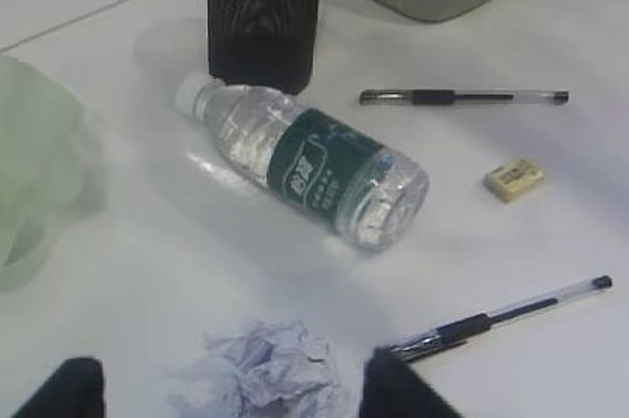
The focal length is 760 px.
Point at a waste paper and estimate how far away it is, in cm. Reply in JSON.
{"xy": [267, 386], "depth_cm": 37.2}
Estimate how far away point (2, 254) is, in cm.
43.1
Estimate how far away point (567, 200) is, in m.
0.497
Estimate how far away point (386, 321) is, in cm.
43.6
